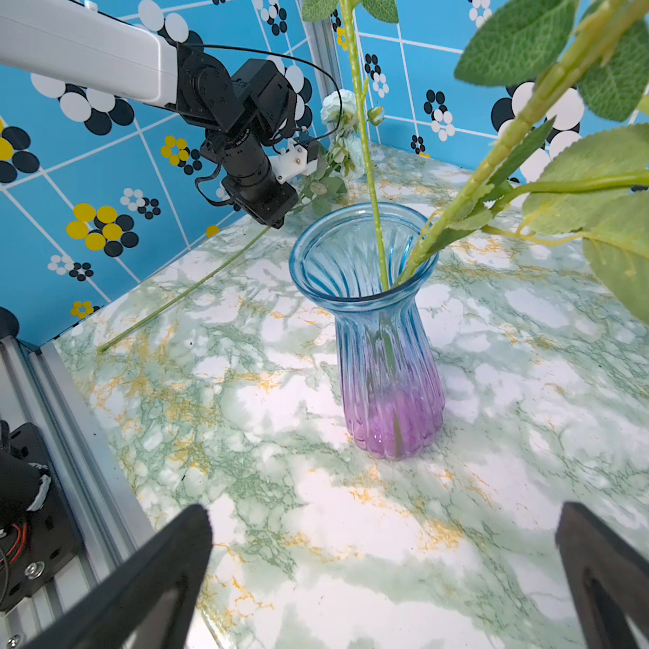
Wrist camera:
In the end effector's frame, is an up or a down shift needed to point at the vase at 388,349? For pointing at the vase at 388,349, the required vertical shift in the gripper's own frame is down.
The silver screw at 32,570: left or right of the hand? For the silver screw at 32,570, it's left.
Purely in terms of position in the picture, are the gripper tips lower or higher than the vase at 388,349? The gripper tips are lower in the picture.
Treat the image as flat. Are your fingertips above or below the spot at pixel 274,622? In the image, the fingertips are above the spot at pixel 274,622.
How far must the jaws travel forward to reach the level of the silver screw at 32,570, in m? 0.138 m ahead.
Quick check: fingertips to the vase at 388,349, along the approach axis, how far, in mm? Close to 167 mm.
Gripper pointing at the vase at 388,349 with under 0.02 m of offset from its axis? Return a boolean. False
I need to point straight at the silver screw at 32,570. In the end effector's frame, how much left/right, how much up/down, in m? Move 0.320 m to the left and 0.257 m down.
